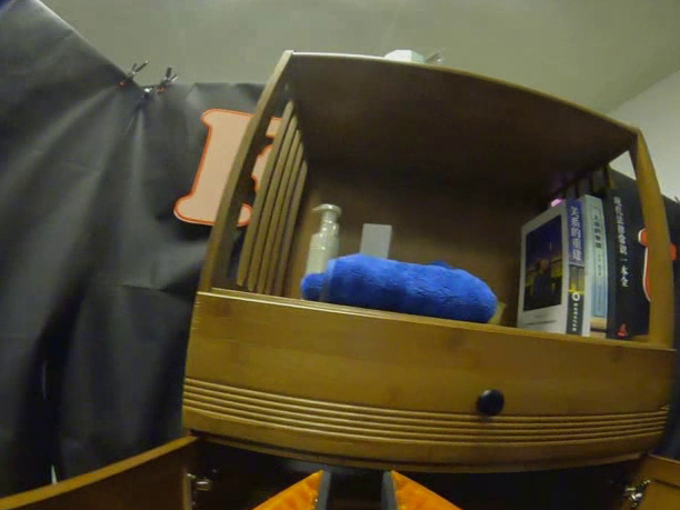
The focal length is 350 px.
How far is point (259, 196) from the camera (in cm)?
46.7
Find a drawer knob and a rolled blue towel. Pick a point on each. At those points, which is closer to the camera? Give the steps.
Drawer knob: at (490, 402), depth ≈ 27.0 cm
Rolled blue towel: at (402, 288), depth ≈ 31.6 cm
Depths: 27.0 < 31.6
Closer: drawer knob
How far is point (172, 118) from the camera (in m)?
0.660
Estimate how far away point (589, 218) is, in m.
0.430
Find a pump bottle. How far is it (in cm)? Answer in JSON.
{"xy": [322, 238], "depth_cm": 52.3}
